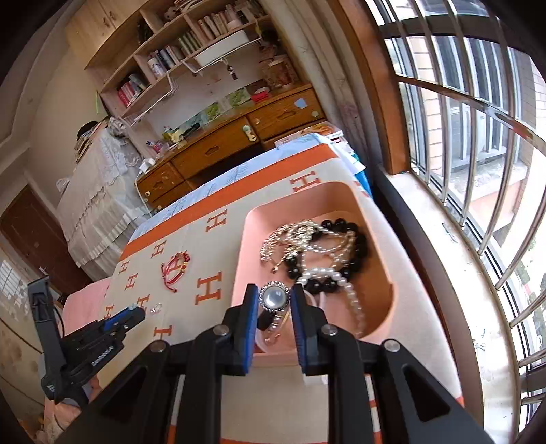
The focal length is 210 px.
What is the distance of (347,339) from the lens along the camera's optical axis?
7.0 cm

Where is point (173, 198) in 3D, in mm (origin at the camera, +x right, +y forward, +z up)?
(-624, 1185, 230)

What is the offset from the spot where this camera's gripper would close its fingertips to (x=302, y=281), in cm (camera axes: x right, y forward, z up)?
(2.5, 5.2, -0.4)

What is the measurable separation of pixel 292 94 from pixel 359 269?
2.932 feet

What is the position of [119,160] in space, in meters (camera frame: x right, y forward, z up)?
(-1.065, 1.084, 0.516)

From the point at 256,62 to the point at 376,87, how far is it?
939mm

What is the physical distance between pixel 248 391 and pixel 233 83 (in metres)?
1.571

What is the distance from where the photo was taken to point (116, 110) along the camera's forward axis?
94.8 cm

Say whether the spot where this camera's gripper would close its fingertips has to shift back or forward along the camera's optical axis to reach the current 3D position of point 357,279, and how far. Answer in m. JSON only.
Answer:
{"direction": "forward", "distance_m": 0.049}

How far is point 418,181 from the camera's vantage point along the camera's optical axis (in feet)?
2.189

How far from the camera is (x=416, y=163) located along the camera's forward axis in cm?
67.9

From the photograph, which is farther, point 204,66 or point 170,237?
point 204,66

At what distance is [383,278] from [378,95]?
2.317ft

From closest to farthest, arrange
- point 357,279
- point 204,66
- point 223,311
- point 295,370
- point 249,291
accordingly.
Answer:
point 249,291
point 295,370
point 357,279
point 223,311
point 204,66

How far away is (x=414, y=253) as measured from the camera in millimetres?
699

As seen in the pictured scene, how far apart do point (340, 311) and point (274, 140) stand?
945 millimetres

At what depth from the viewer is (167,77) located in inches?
32.82

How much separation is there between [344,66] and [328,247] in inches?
33.34

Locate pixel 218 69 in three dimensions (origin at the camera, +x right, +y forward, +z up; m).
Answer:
(-0.380, 1.056, 1.138)

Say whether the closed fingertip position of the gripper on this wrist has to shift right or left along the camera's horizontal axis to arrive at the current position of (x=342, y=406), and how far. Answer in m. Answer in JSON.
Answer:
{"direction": "right", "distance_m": 0.018}

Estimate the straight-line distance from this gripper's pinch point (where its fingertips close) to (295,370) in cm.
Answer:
8.5

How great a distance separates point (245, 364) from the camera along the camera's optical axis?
0.209ft

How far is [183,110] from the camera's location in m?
1.251

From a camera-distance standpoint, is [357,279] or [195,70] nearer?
[357,279]

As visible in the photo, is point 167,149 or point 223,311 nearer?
point 223,311

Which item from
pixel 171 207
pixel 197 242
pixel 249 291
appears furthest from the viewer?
pixel 171 207

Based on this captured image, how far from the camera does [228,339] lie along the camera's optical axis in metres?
0.075
